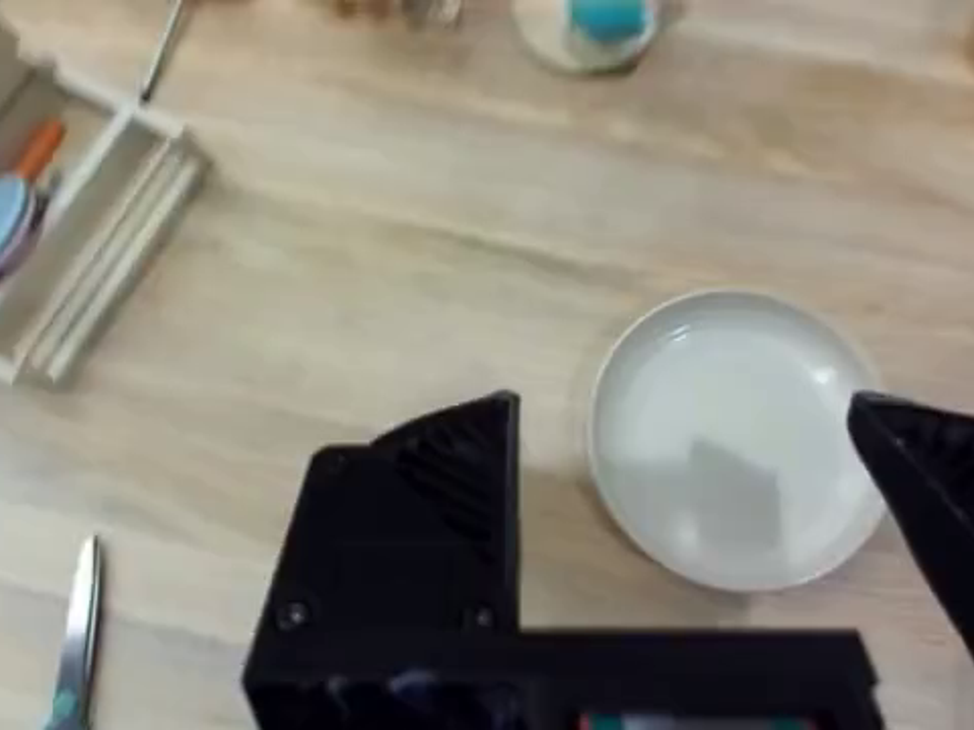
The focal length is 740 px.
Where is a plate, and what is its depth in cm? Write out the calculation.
Position in the image: (737, 467)
Edges: (717, 290), (747, 590)
Span in the image = sqrt((747 - 717)^2 + (590 - 290)^2) = 301 px
True span ≈ 18.1 cm
Depth = focal length * true span / span in the image = 740 * 18.1 / 301 = 44.5 cm
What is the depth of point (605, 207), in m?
0.487
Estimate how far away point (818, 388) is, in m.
0.456
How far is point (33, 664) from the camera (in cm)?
42.4
